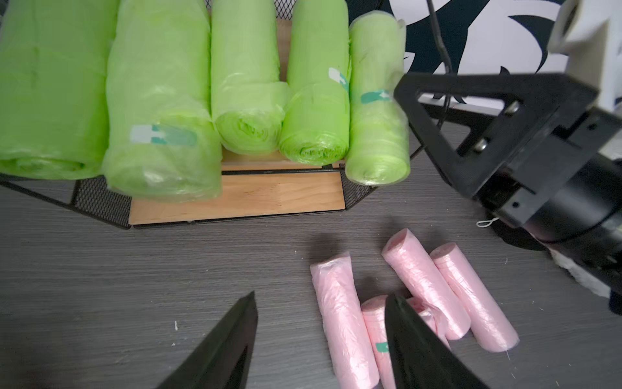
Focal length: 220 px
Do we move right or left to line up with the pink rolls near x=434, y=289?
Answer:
right
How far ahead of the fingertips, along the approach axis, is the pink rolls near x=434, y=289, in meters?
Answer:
0.14 meters
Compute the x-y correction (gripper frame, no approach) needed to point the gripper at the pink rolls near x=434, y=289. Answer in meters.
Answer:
right: 0.16 meters and down: 0.16 meters
